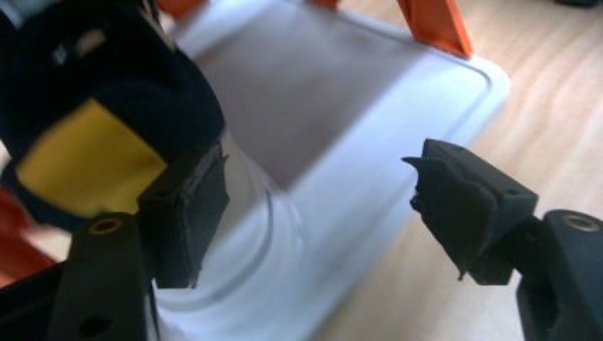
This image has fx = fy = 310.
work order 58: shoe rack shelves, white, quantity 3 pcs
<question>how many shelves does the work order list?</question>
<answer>it lists 3 pcs.</answer>
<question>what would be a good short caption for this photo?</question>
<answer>gripper near a shoe on a rack</answer>
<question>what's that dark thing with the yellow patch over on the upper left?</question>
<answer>it looks like a navy shoe with a yellow patch and a white sole.</answer>
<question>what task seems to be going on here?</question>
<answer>the gripper seems to be picking up a shoe or placing it on a white rack.</answer>
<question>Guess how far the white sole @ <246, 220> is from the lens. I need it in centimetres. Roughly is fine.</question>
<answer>~11 cm.</answer>
